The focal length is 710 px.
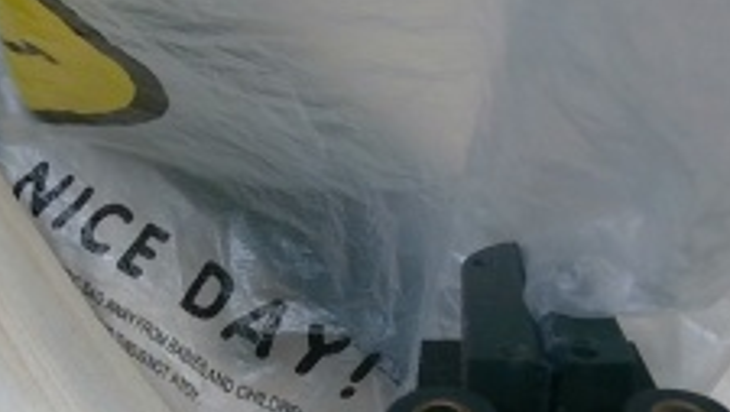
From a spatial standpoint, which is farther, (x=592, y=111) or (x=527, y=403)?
(x=592, y=111)

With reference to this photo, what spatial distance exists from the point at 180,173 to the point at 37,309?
9.6 cm

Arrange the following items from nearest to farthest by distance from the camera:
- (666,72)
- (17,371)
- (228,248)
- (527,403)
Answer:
1. (527,403)
2. (666,72)
3. (228,248)
4. (17,371)

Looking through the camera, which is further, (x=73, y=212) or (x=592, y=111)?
(x=73, y=212)

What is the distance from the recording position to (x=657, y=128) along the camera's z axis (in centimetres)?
15.0

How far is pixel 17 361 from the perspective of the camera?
23.6cm

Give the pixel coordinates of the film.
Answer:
(582,66)

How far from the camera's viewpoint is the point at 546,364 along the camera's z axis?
0.258ft

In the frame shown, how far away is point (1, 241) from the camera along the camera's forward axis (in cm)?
26.6

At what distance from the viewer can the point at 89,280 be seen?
0.613 ft

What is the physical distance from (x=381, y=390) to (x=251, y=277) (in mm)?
44

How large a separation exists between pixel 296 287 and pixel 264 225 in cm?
1.8

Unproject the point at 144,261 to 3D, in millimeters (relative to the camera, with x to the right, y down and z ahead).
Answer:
(-54, 14, 183)

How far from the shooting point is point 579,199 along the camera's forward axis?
0.16 m

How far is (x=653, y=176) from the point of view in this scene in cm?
15.3

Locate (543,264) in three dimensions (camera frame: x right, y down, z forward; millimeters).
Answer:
(37, 12, 141)

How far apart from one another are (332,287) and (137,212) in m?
0.05

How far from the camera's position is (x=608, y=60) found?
14.7 centimetres
